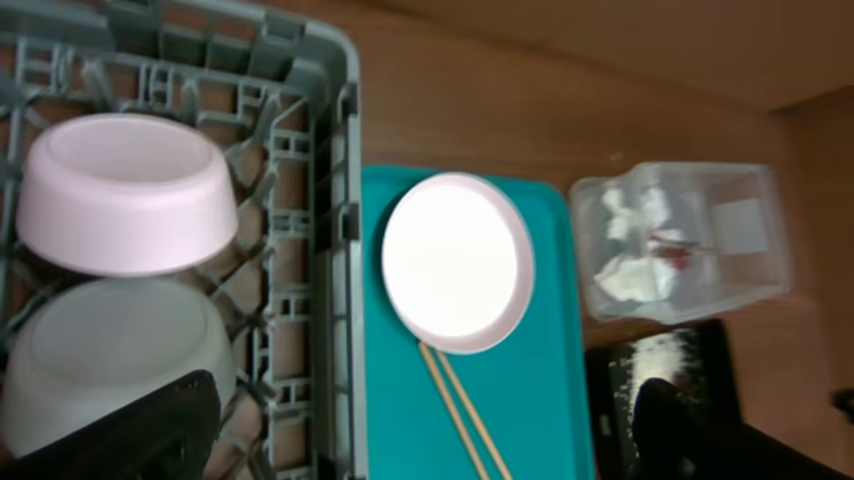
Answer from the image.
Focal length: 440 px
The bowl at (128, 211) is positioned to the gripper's left.
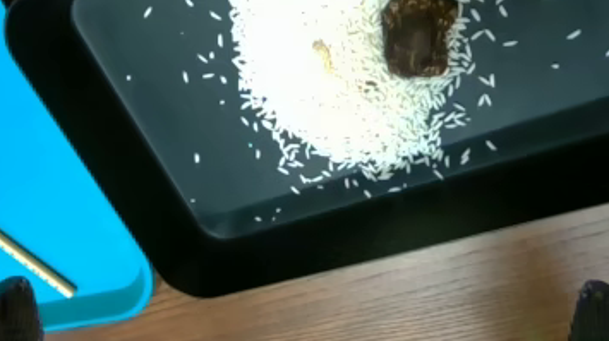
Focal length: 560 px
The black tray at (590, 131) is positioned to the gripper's right.
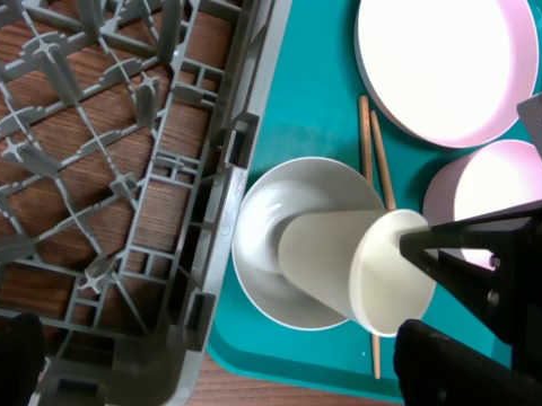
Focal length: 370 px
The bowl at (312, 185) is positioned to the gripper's right.
